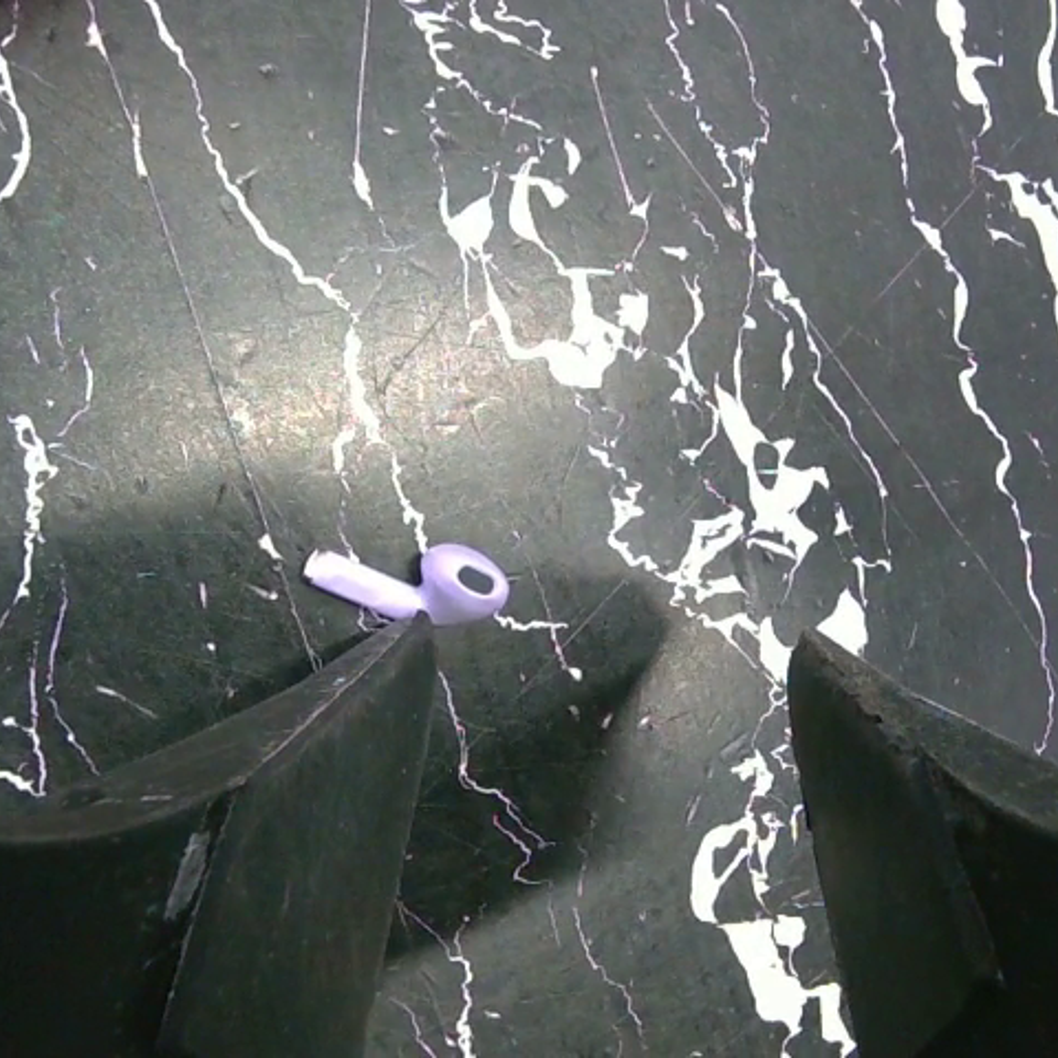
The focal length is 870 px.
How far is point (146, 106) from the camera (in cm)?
13.3
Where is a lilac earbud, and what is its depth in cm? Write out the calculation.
Location: (463, 585)
Opposite edges: (314, 585), (508, 585)
Apparent size = 508 - 314 = 194 px
Actual size: about 3.3 cm
Distance = focal length * actual size / apparent size = 870 * 3.3 / 194 = 14.8 cm
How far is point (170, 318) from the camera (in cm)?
13.5
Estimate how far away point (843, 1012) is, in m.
0.19
